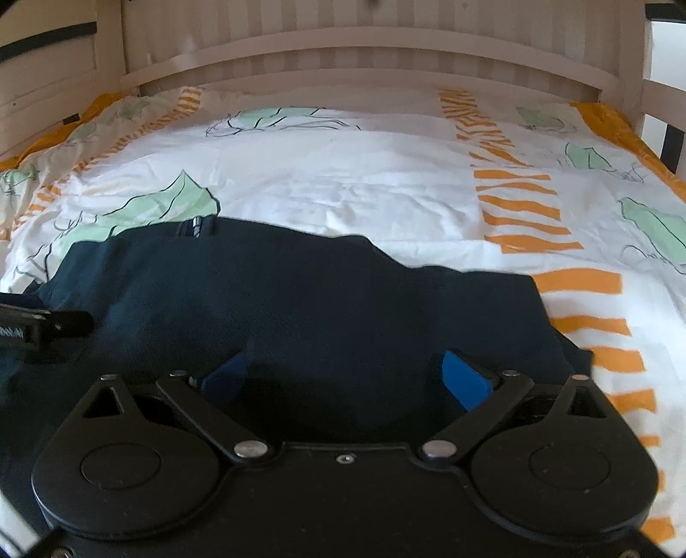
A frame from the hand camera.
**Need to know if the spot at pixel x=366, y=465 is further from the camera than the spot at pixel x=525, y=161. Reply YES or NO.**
NO

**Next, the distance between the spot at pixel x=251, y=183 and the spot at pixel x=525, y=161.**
Roughly 0.382 metres

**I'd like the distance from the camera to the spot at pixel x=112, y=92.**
Roughly 0.861 metres

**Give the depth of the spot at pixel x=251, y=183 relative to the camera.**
Roughly 0.371 metres

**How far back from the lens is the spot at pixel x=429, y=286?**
Roughly 0.171 metres

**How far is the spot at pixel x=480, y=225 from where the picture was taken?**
Roughly 0.263 metres

